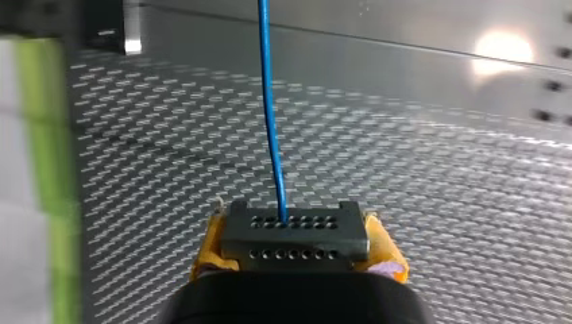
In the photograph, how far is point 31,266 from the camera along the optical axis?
21.77 inches

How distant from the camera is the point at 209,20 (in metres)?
0.40

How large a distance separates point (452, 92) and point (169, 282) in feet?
1.34

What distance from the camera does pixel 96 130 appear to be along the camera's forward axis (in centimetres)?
46.1

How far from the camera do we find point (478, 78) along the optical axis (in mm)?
396

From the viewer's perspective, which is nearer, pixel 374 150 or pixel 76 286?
pixel 374 150

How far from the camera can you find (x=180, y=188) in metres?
0.48

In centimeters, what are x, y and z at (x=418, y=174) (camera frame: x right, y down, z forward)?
(14.1, 0.2, 43.8)

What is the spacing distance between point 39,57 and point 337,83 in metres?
0.32

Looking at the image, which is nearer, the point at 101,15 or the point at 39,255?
the point at 101,15

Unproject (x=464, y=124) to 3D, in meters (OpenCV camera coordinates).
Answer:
(0.179, -0.049, 0.413)

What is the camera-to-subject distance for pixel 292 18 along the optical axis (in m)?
0.39

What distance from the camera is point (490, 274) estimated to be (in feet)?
1.55

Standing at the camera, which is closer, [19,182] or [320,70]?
[320,70]

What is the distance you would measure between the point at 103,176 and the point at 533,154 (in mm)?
474

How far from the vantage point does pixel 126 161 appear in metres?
0.47

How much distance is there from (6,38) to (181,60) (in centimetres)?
19.2

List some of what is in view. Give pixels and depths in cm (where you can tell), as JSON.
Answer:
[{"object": "dark connector", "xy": [294, 235]}, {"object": "blue cable", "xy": [270, 115]}, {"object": "perforated table", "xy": [418, 168], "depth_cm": 43.5}]
